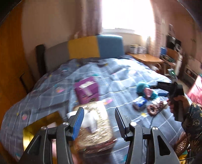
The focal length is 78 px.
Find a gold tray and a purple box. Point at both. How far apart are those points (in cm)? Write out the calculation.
Gold tray: at (41, 123), depth ≈ 29.0 cm
Purple box: at (87, 89), depth ≈ 30.5 cm
Offset across the image ≈ 30.9 cm
Depth offset = 30.5 − 29.0 = 1.5 cm
Distance = √(offset across the image² + depth offset²) = √(30.9² + 1.5²) = 30.9 cm
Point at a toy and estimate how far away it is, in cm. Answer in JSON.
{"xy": [145, 89], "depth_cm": 41.9}
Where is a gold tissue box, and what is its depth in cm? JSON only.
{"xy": [96, 133], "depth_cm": 18.5}
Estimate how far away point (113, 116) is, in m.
0.34
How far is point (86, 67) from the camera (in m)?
0.73
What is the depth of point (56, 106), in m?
0.41
